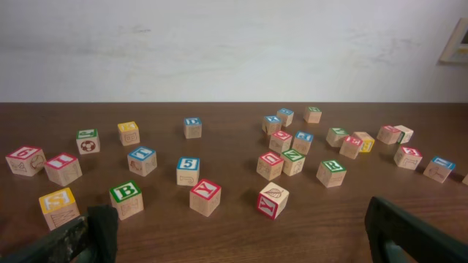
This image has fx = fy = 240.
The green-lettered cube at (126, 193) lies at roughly 11.4 inches from the camera.
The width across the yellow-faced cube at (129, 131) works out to 1.3 inches.
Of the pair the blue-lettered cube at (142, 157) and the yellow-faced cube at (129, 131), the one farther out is the yellow-faced cube.
